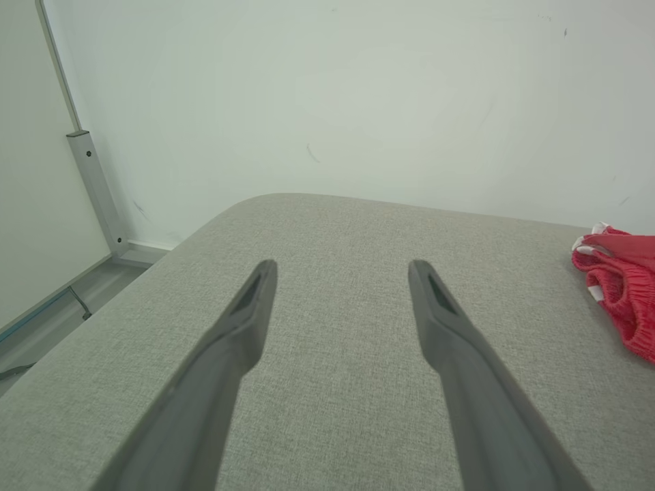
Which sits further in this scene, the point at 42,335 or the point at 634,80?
the point at 42,335

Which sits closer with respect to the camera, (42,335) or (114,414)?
(114,414)

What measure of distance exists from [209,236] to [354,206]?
191mm

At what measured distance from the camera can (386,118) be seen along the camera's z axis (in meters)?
0.571

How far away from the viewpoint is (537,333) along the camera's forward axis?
0.784ft

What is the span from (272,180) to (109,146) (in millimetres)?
373

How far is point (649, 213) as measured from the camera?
1.753 ft

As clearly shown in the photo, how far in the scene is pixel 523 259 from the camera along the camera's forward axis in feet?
1.074

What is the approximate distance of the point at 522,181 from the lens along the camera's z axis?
563 millimetres

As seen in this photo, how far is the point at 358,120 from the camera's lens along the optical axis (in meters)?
0.584

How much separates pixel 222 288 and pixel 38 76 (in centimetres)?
61.6

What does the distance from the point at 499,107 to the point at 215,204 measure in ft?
1.892

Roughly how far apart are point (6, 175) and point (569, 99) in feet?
3.060

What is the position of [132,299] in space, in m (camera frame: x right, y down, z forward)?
(-0.179, 0.050, 0.302)

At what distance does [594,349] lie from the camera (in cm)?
22.4

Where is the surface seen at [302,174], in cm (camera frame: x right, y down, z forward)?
(-4.8, -14.1, 65.2)

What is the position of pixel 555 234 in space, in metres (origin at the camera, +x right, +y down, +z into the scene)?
(0.278, -0.013, 0.384)

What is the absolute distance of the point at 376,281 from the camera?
0.295 m

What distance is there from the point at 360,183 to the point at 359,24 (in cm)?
25.6

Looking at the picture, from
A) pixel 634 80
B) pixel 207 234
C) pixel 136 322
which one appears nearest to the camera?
pixel 136 322

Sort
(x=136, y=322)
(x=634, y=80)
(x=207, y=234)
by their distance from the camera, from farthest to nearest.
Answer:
1. (x=634, y=80)
2. (x=207, y=234)
3. (x=136, y=322)

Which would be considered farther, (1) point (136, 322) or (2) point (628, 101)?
(2) point (628, 101)

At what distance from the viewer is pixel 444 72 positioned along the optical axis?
521 millimetres
